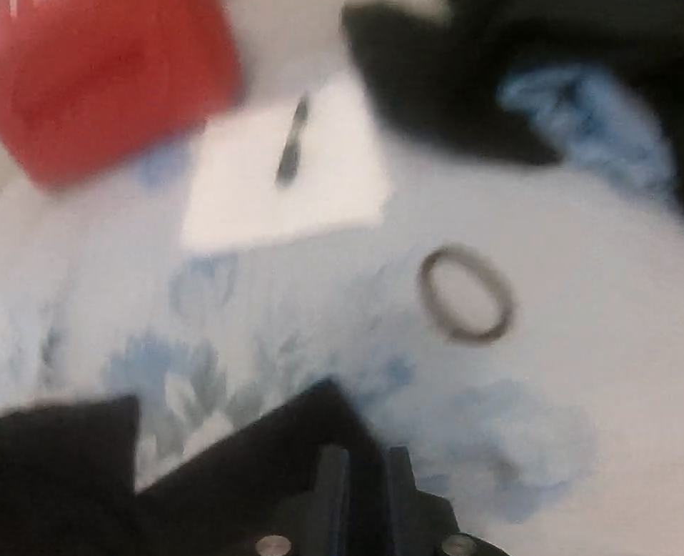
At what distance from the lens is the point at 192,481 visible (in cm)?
23.0

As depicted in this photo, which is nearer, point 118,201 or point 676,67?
point 676,67

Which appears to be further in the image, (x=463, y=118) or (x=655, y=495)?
(x=463, y=118)

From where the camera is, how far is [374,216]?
31.8cm

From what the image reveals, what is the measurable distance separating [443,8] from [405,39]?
26.3 centimetres

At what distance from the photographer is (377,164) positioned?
35.1 centimetres

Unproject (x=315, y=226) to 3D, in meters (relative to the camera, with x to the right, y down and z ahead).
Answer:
(-0.020, -0.038, 0.325)

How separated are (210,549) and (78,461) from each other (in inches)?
4.90

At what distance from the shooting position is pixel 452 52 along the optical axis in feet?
1.020

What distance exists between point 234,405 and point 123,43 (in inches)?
13.73

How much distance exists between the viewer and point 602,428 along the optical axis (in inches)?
7.76

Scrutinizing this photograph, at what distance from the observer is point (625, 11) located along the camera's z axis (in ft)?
0.688

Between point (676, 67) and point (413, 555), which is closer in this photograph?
point (413, 555)

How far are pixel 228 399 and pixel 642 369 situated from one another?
250 millimetres

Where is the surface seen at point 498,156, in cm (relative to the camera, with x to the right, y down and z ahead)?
(11.9, -9.9, 32.5)

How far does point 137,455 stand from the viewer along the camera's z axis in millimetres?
251

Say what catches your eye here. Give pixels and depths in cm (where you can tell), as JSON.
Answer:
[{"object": "hair tie", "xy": [466, 304]}, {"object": "pen", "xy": [293, 140], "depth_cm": 39.2}]

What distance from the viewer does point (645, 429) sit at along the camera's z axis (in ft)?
0.621
